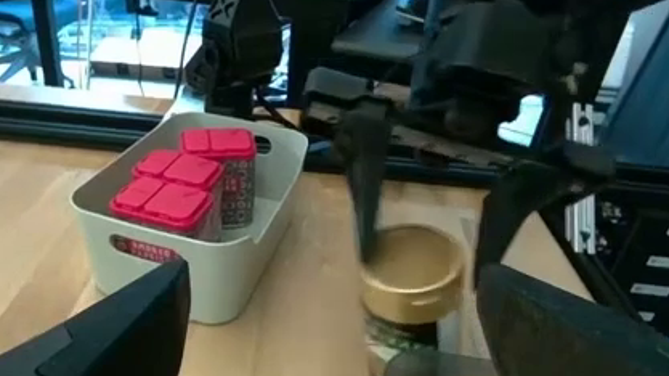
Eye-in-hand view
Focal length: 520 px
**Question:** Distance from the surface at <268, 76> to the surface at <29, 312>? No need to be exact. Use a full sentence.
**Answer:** Between the surface at <29, 312> and the surface at <268, 76>, the distance is 337 mm.

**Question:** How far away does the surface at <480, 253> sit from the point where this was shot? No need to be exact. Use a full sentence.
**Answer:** The surface at <480, 253> appears at a camera distance of 299 mm.

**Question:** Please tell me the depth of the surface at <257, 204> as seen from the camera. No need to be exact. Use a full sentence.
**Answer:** The surface at <257, 204> appears at a camera distance of 499 mm.

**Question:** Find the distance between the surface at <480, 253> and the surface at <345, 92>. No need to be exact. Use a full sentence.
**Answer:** Between the surface at <480, 253> and the surface at <345, 92>, the distance is 117 mm.

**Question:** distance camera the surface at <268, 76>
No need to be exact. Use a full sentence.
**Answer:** The estimated depth of the surface at <268, 76> from the camera is 568 mm.

